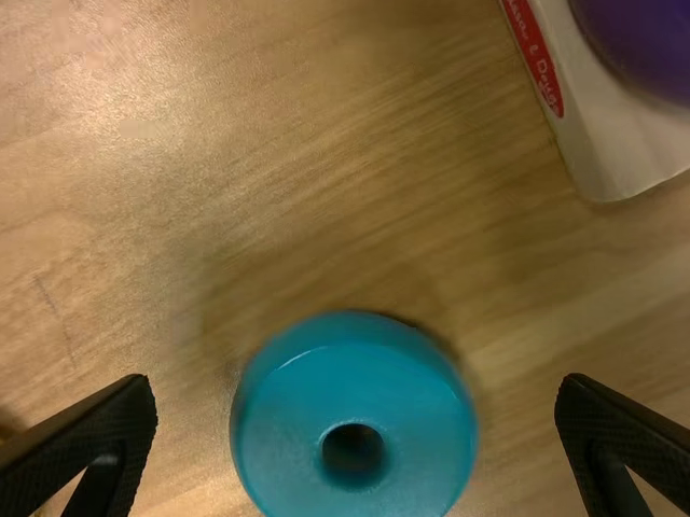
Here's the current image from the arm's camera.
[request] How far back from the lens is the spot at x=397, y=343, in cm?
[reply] 9.9 centimeters.
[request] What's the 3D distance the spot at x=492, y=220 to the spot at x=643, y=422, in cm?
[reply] 5.8 centimeters.
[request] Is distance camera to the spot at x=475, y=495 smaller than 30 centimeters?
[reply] Yes.
